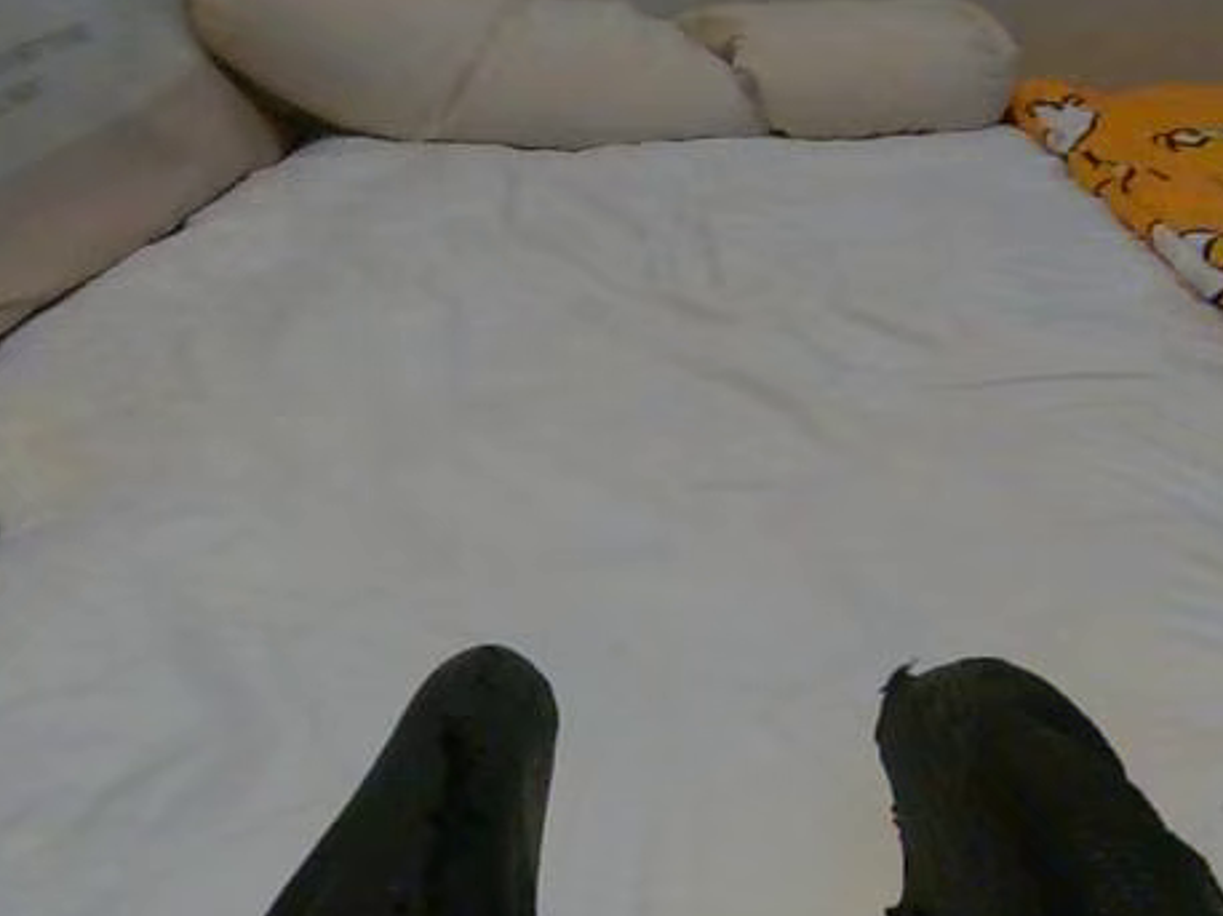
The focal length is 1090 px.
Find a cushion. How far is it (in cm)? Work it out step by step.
Location: (834, 68)
Opposite edges: (737, 72), (1017, 64)
Apparent size = sqrt((1017 - 737)^2 + (72 - 64)^2) = 280 px
Actual size: about 27.4 cm
Depth = focal length * actual size / apparent size = 1090 * 27.4 / 280 = 106.7 cm
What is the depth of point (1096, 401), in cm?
56.6
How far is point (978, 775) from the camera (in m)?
0.081
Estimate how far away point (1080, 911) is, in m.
0.066
